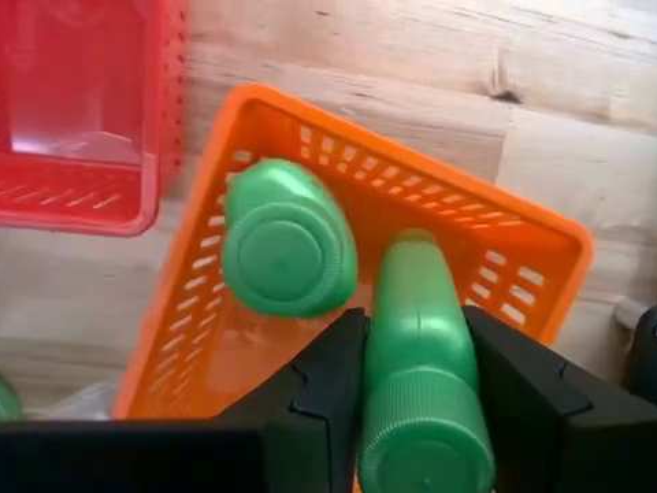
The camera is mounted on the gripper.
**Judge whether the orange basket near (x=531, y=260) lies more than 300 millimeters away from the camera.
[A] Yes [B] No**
B

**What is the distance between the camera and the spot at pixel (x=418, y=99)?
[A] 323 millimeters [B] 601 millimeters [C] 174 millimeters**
C

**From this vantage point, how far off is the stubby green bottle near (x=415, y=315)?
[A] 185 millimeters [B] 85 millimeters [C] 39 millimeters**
B

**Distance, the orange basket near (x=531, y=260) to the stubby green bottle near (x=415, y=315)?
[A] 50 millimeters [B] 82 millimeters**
B

